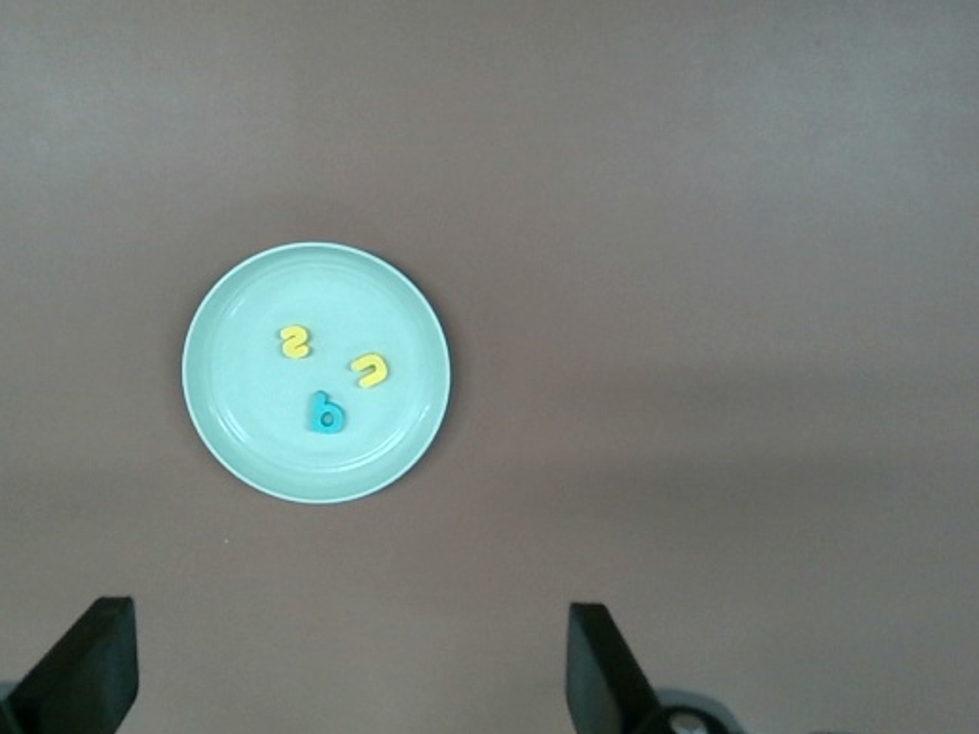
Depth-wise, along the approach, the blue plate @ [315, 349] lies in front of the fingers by 40.0 centimeters.
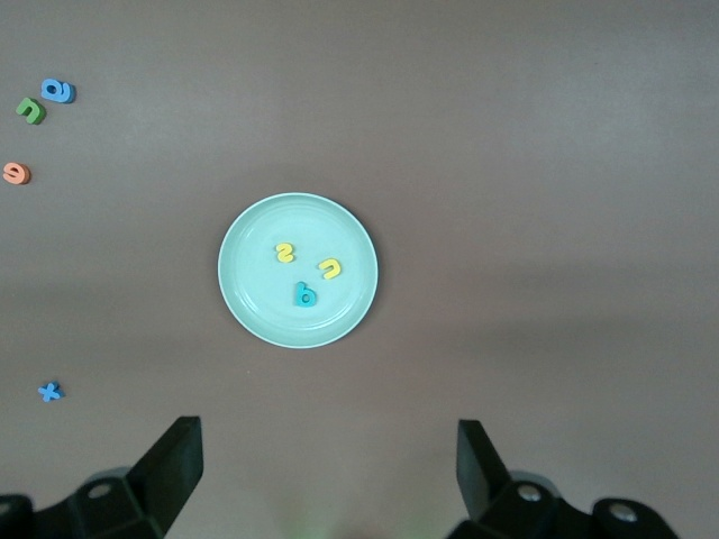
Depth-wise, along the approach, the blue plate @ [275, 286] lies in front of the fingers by 40.1 centimeters.
